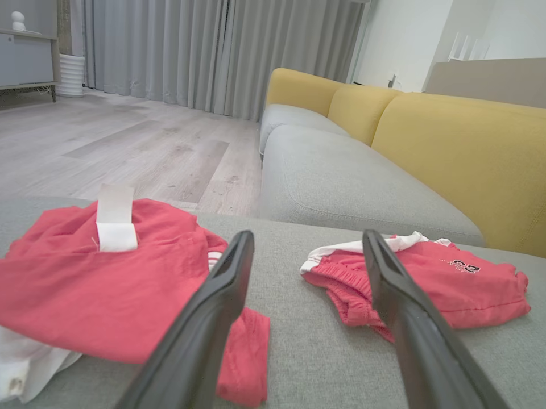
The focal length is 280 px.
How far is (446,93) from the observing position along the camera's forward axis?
1483 millimetres

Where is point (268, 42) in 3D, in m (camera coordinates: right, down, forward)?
(-0.047, -1.826, 3.211)

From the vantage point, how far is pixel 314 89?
2609 millimetres

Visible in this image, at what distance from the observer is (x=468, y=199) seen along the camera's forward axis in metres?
0.80

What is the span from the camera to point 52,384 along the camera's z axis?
0.562 ft

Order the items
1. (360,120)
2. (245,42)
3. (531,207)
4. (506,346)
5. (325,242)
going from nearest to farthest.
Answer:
1. (506,346)
2. (325,242)
3. (531,207)
4. (360,120)
5. (245,42)

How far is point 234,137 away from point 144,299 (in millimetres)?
2390

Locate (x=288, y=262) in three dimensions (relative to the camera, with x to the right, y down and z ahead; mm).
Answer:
(19, 68, 322)

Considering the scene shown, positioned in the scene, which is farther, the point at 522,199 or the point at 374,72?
the point at 374,72

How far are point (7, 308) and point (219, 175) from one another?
1.45 metres

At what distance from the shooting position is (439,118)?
3.368 ft

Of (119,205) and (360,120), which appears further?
(360,120)

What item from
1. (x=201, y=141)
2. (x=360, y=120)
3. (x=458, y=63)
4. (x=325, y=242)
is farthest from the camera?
(x=201, y=141)

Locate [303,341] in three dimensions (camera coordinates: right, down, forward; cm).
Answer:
(2.5, 11.3, 22.2)

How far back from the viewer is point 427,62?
168.1 centimetres

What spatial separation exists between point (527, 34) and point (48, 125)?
275.6cm

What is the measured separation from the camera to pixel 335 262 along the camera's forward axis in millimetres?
269

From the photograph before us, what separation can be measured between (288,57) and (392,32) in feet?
4.29

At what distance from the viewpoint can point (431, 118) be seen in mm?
1081

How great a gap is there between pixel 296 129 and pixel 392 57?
1.45m

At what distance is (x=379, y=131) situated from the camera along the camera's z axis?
1551mm

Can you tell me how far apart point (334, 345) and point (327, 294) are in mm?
61

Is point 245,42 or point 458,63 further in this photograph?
point 245,42
